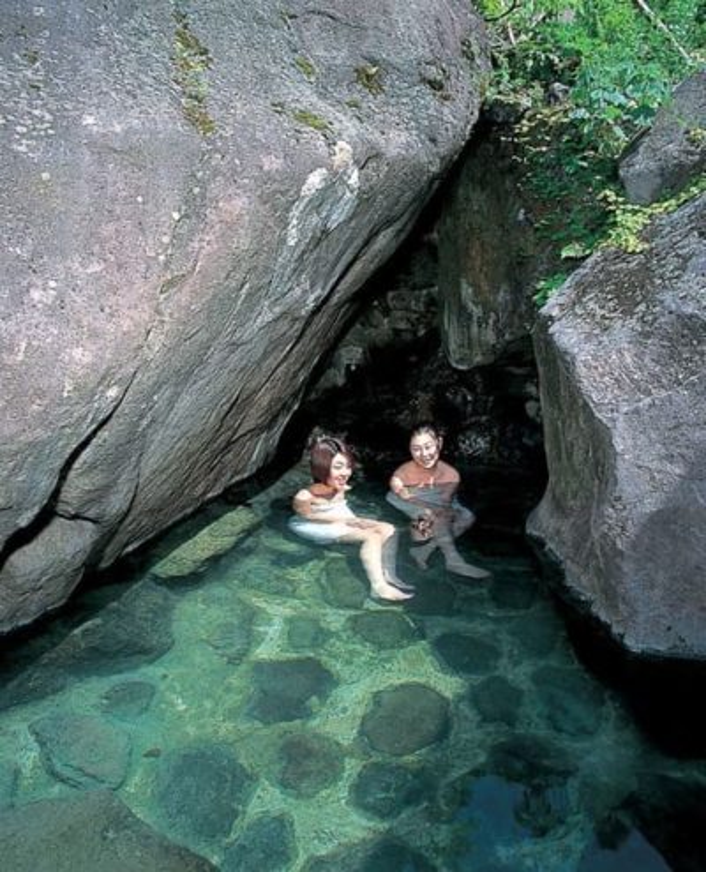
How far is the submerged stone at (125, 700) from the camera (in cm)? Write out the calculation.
Edge pixels: (101, 699), (154, 699)
Physical span ≈ 28.8 cm
Apparent span = 154 − 101 = 53 px
Focal length ≈ 820 px
Depth = focal length × physical span / apparent span = 820 × 28.8 / 53 = 445.6 cm
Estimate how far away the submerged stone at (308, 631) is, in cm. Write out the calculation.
Edge pixels: (286, 634), (330, 634)
Physical span ≈ 27.4 cm
Apparent span = 330 − 286 = 44 px
Depth = focal length × physical span / apparent span = 820 × 27.4 / 44 = 510.6 cm
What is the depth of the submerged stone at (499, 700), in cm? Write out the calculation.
Edge pixels: (469, 700), (522, 700)
Physical span ≈ 28.8 cm
Apparent span = 522 − 469 = 53 px
Depth = focal length × physical span / apparent span = 820 × 28.8 / 53 = 445.6 cm
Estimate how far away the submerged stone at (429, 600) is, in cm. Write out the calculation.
Edge pixels: (404, 606), (453, 606)
Physical span ≈ 32.3 cm
Apparent span = 453 − 404 = 49 px
Depth = focal length × physical span / apparent span = 820 × 32.3 / 49 = 540.5 cm
